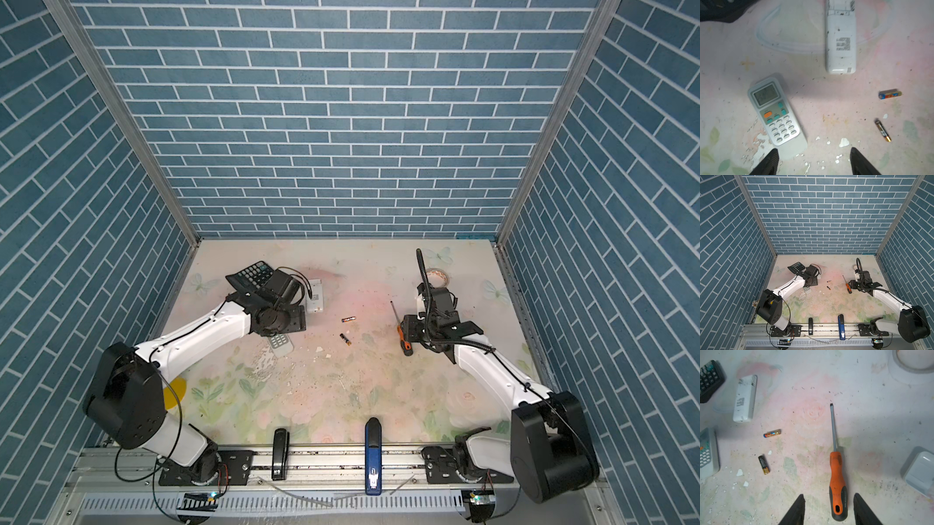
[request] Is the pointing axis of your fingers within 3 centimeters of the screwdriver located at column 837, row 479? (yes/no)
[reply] no
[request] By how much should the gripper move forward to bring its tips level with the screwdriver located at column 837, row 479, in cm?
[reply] about 5.9 centimeters
